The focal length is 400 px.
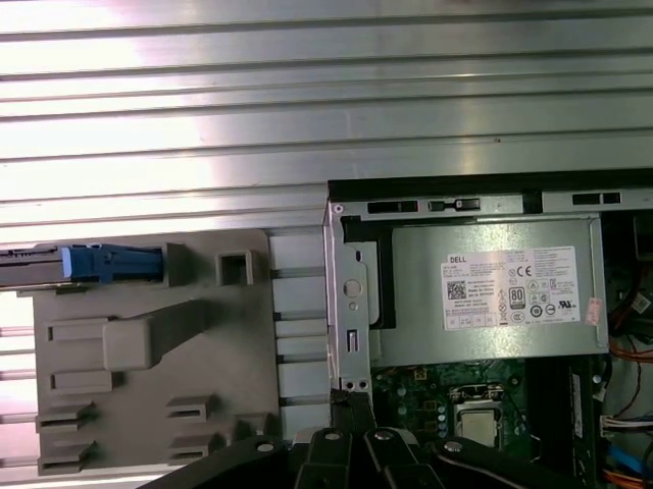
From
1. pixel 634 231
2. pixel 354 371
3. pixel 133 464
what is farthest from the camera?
pixel 133 464

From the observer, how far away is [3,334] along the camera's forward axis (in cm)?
37.1

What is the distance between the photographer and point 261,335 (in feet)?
1.22

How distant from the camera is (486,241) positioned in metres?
0.22

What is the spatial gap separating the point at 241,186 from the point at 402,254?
0.21 meters

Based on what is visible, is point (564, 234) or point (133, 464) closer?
point (564, 234)

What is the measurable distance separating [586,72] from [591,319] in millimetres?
292

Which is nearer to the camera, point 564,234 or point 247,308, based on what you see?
point 564,234

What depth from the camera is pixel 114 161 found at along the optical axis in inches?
14.92

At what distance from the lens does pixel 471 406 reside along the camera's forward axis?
13.95 inches

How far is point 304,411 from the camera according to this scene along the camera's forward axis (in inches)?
14.71

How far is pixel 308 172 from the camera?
15.07 inches

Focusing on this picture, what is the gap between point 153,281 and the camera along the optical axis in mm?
331

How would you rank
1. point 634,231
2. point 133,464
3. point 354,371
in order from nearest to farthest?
point 354,371 → point 634,231 → point 133,464

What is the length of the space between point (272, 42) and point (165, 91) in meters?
0.11

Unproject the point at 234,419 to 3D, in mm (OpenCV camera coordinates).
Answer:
(-84, 154, 365)

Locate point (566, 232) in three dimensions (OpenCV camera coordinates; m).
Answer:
(0.135, -0.009, 0.225)

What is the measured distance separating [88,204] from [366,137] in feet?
0.89

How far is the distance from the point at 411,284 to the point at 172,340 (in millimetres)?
169

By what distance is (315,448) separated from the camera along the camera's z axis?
0.333 ft

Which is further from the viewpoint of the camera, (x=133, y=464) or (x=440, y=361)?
(x=133, y=464)

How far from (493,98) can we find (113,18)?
37.4 cm

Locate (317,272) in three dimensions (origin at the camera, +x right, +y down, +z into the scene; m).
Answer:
(-0.009, 0.022, 0.379)
